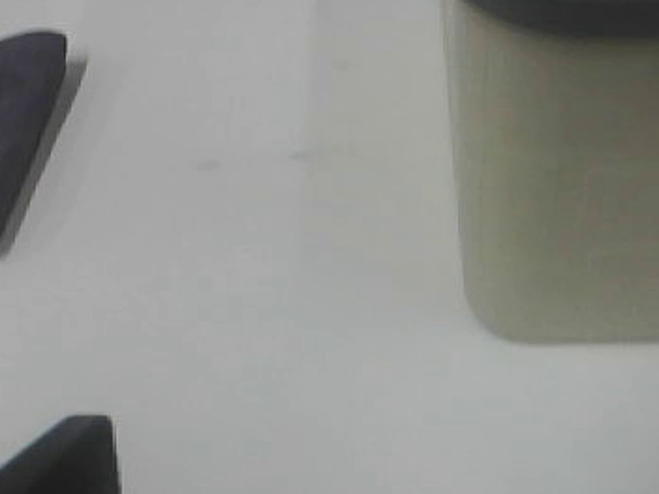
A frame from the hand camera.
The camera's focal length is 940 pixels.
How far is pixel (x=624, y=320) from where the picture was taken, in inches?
Roughly 17.6 inches.

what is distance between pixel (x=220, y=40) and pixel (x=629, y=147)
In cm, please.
My estimate is 37.1 centimetres.

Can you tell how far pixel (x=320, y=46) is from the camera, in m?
Somewhere near 0.642 metres.

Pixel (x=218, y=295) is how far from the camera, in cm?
Maybe 50.5 centimetres.

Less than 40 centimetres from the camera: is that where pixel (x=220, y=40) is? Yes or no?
no

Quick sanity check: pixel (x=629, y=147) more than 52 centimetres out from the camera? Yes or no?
no

